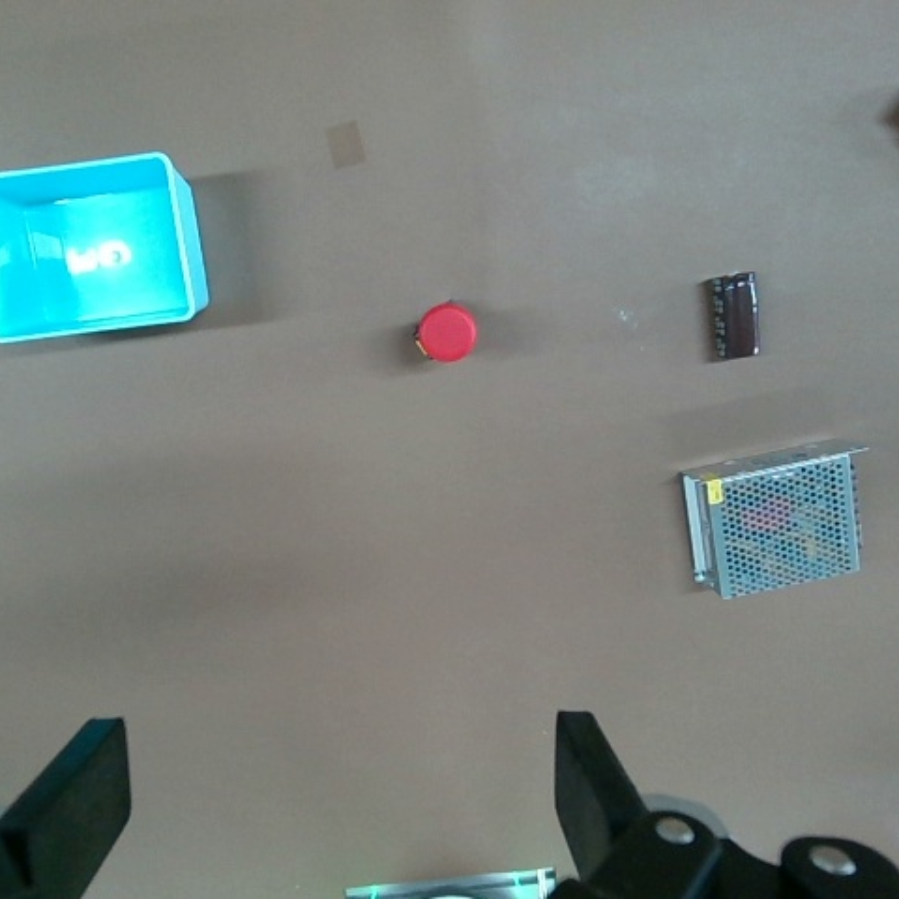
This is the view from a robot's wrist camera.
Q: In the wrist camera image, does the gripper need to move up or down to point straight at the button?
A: up
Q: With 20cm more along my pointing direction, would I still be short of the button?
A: yes
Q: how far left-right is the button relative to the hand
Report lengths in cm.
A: 4.7cm right
